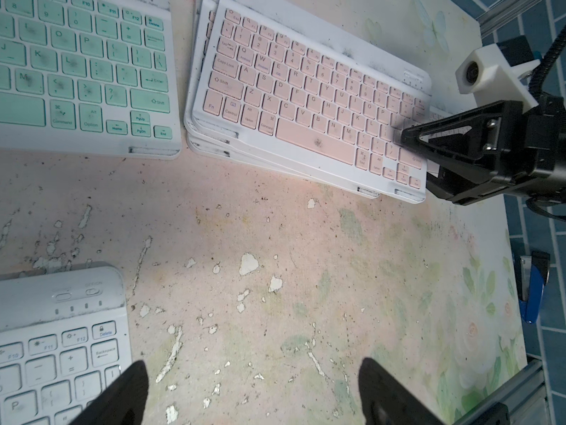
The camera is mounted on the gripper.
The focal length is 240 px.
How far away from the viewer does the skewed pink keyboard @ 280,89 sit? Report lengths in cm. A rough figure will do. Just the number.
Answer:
22
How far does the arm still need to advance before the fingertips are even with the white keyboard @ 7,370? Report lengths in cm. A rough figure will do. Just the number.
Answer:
3
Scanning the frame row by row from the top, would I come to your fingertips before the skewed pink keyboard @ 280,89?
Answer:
no
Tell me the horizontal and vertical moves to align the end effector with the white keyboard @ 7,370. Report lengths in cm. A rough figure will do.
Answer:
left: 15 / down: 5
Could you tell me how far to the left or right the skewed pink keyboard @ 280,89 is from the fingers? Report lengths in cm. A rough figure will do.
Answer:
right: 2
